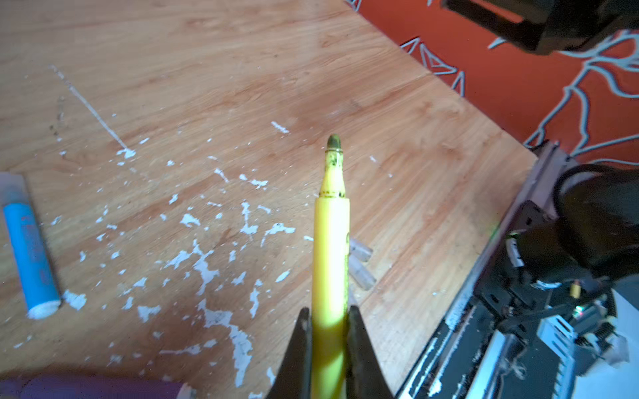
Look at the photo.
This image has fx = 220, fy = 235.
How far off is the surface at (533, 158) from whoever took this picture (centimetres)? Format: JSON
Answer:
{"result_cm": 41.5}
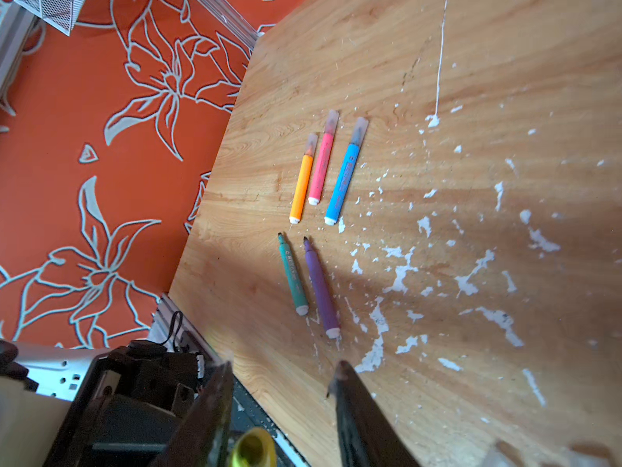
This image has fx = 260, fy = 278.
How far off is the surface at (69, 283) from whoever took this picture (centimetres)? Format: JSON
Answer:
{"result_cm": 52.8}
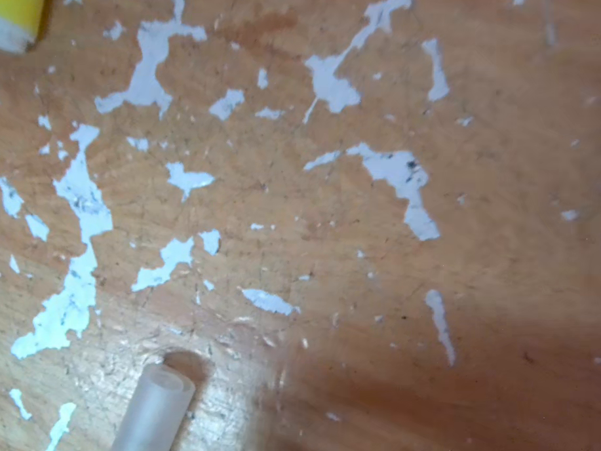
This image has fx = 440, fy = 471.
How far off is the surface at (99, 404) from whoever took this picture (centimetres)? Format: JSON
Answer:
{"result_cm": 12.9}
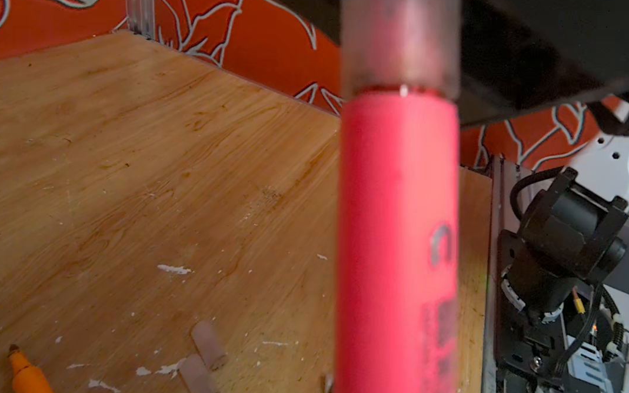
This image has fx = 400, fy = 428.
How far off is the surface at (503, 368) from whoever took this picture (centimetres)? Format: JSON
Answer:
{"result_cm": 36.5}
